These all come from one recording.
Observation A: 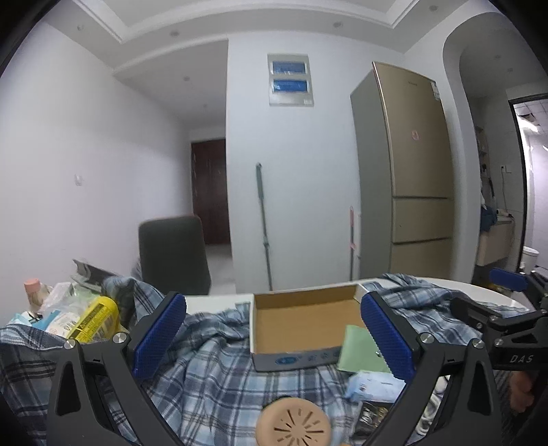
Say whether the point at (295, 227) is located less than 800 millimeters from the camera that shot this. nope
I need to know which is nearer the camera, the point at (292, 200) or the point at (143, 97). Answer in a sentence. Between the point at (143, 97) and the point at (292, 200), the nearer to the camera turns out to be the point at (292, 200).
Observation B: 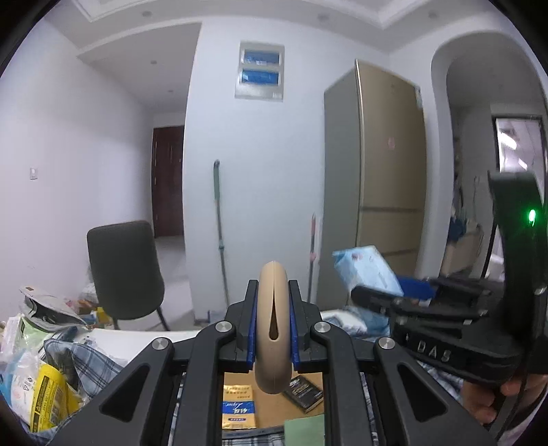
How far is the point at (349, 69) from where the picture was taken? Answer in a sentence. Relative to the camera, the point at (349, 69) sits at a depth of 1249 millimeters.
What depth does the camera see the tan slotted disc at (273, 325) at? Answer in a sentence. The image puts the tan slotted disc at (273, 325) at a depth of 78 millimeters.
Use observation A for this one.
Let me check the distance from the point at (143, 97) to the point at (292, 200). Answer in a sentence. The 3D distance between the point at (143, 97) and the point at (292, 200) comes to 2393 millimeters.
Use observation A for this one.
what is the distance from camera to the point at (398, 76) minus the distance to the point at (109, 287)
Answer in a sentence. Along the viewing axis, the point at (398, 76) lies beyond the point at (109, 287) by 569 millimeters.
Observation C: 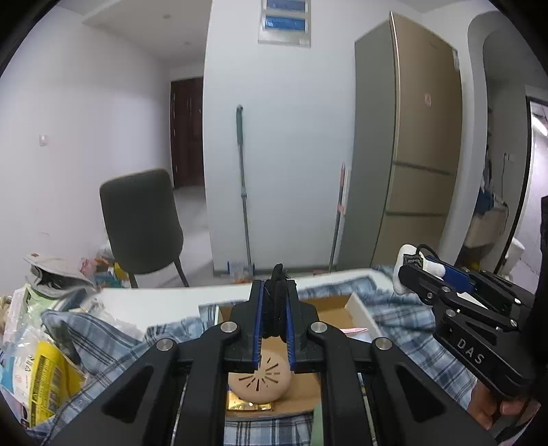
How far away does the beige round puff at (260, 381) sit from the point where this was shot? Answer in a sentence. The beige round puff at (260, 381) has a depth from the camera of 210 millimeters.
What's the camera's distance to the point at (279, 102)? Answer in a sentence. In camera coordinates, the point at (279, 102) has a depth of 1088 millimeters.
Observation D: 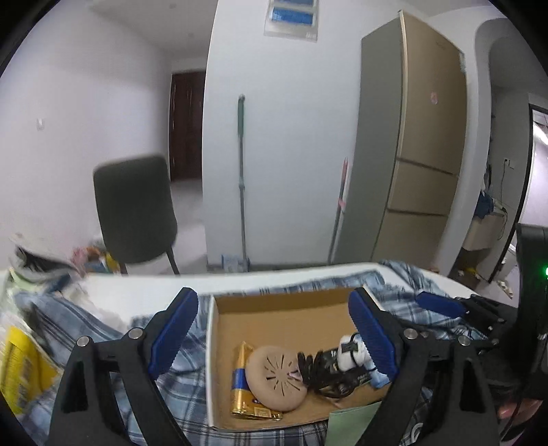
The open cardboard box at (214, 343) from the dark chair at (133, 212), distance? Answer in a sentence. The direct distance between the open cardboard box at (214, 343) and the dark chair at (133, 212) works out to 803 millimeters.
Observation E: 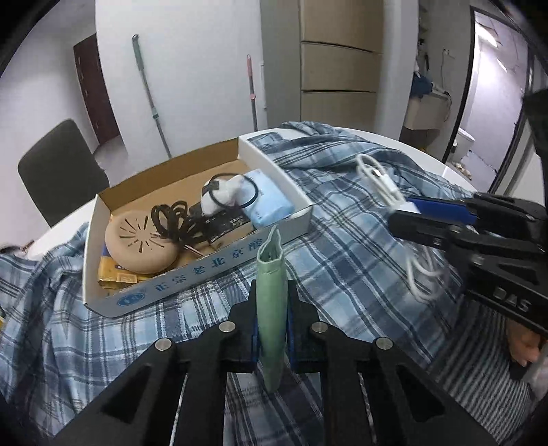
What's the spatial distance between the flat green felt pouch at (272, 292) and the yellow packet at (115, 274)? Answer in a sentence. The yellow packet at (115, 274) lies at a distance from the flat green felt pouch at (272, 292) of about 166 millimeters.
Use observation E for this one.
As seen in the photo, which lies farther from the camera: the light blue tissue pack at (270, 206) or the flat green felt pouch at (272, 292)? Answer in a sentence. Of the two, the light blue tissue pack at (270, 206) and the flat green felt pouch at (272, 292), the farther is the light blue tissue pack.
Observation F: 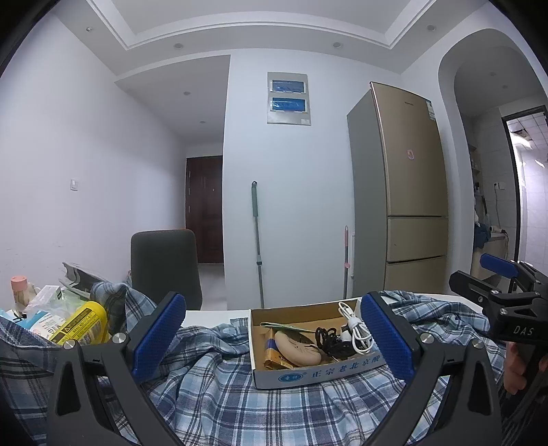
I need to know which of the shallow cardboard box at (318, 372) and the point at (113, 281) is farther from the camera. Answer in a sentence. Of the shallow cardboard box at (318, 372) and the point at (113, 281), the one farther from the camera is the point at (113, 281).
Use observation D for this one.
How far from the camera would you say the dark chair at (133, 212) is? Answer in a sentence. The camera is separated from the dark chair at (133, 212) by 777 millimeters.
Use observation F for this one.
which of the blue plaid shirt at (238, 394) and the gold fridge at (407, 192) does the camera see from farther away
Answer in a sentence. Given the blue plaid shirt at (238, 394) and the gold fridge at (407, 192), the farther one from the lens is the gold fridge.
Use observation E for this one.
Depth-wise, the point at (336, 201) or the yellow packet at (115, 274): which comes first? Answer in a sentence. Between the point at (336, 201) and the yellow packet at (115, 274), the one that comes first in depth is the yellow packet at (115, 274).
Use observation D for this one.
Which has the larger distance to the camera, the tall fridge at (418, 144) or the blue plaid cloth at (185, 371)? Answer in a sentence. When the tall fridge at (418, 144) and the blue plaid cloth at (185, 371) are compared by camera distance, the farther is the tall fridge.
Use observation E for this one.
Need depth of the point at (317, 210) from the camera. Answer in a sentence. The point at (317, 210) appears at a camera distance of 245 millimeters.
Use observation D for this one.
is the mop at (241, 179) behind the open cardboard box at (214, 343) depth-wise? yep
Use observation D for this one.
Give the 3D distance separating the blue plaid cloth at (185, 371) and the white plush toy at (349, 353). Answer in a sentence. A string stretched from the blue plaid cloth at (185, 371) to the white plush toy at (349, 353) would measure 195 millimeters.
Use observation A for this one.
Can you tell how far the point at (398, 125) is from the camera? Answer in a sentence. The depth of the point at (398, 125) is 886 millimeters.
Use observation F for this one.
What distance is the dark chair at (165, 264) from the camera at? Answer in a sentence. The distance between the lens and the dark chair at (165, 264) is 937 millimeters.
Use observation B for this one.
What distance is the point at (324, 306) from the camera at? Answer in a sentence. Seen from the camera, the point at (324, 306) lies at a depth of 1445 millimeters.
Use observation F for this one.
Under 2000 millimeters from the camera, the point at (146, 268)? yep
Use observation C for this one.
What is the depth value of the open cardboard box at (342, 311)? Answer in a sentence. Measured from the camera, the open cardboard box at (342, 311) is 360 millimeters away.
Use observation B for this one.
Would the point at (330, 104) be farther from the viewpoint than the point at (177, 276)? nope
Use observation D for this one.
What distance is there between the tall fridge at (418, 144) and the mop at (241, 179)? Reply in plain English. Straight-line distance, the tall fridge at (418, 144) to the mop at (241, 179): 991 millimeters.
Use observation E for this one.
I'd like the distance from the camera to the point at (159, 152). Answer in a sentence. Looking through the camera, the point at (159, 152) is about 1138 millimeters away.
